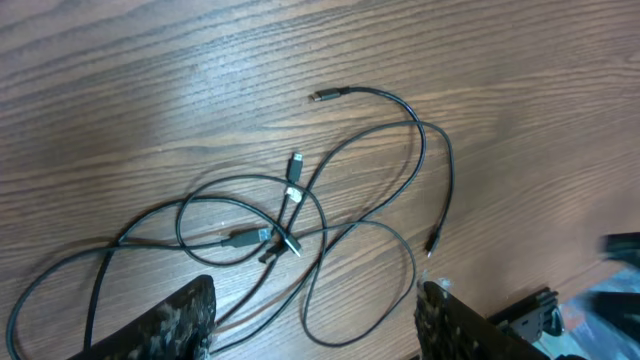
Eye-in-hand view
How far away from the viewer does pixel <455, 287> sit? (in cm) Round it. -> The estimated depth of pixel <455, 287> from the camera is 47 cm.
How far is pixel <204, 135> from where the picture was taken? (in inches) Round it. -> Seen from the camera, pixel <204, 135> lies at a depth of 11 in.
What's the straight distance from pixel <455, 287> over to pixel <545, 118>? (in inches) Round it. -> Pixel <545, 118> lies at a distance from pixel <455, 287> of about 11 in.
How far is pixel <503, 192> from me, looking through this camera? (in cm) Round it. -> The camera sees pixel <503, 192> at a depth of 46 cm.
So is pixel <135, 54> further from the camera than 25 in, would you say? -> No
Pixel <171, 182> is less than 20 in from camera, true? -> Yes
